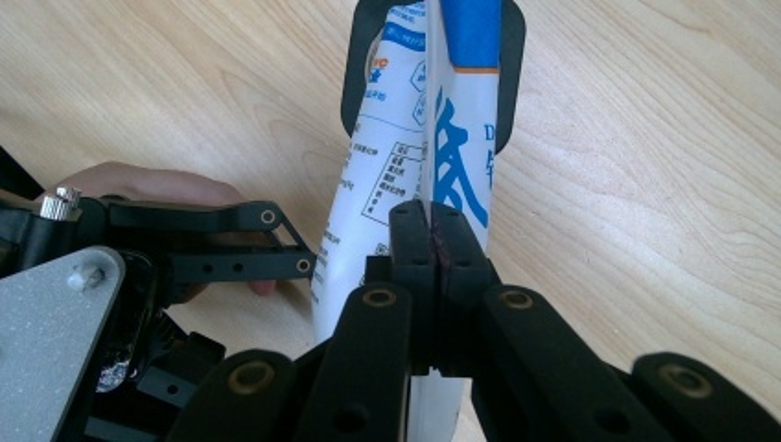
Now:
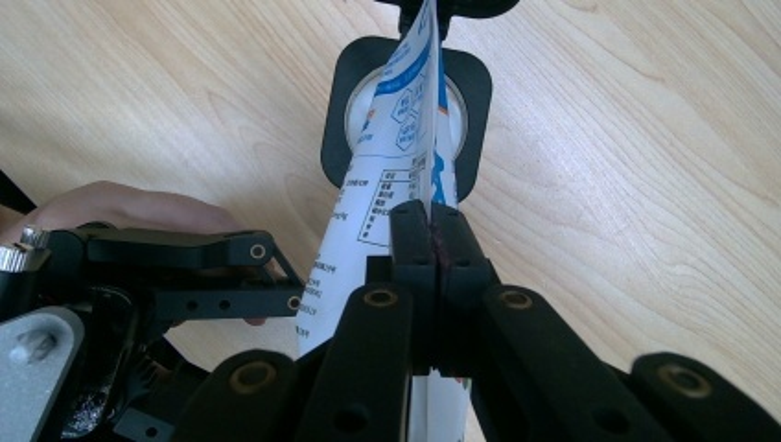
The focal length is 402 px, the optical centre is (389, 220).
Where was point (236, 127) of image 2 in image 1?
[251, 105]
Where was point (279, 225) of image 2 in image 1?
[297, 206]
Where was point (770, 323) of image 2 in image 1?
out of view
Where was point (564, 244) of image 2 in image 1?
[606, 214]
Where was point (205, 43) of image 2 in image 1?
[217, 20]
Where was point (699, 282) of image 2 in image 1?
[763, 251]
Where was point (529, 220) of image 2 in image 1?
[566, 189]
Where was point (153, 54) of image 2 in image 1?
[165, 35]
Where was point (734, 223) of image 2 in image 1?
out of view
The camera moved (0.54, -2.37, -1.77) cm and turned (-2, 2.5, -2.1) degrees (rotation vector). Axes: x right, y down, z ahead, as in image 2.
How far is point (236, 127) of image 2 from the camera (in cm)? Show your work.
In image 1: (251, 105)
Lens distortion: small
Without the rotation = (251, 105) rotated by (2, -2.5, 2.1) degrees = (234, 82)
Disparity in y = 82 - 127 = -45 px
Pixels from centre = 82 - 220 = -138 px
Depth = (focal length * move down - pixels from centre * move ahead) / disparity = (402 * (-2.37) - (-138) * (-1.77)) / (-45) = (-952.74 - 244.26) / (-45) = -1197 / (-45) = 26.6 cm
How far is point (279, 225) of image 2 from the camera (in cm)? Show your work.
In image 1: (297, 206)
Lens distortion: small
Without the rotation = (297, 206) rotated by (2, -2.5, 2.1) degrees = (279, 188)
Disparity in y = 188 - 225 = -37 px
Pixels from centre = 188 - 220 = -32 px
Depth = (focal length * move down - pixels from centre * move ahead) / disparity = (402 * (-2.37) - (-32) * (-1.77)) / (-37) = (-952.74 - 56.64) / (-37) = -1009.38 / (-37) = 27.3 cm
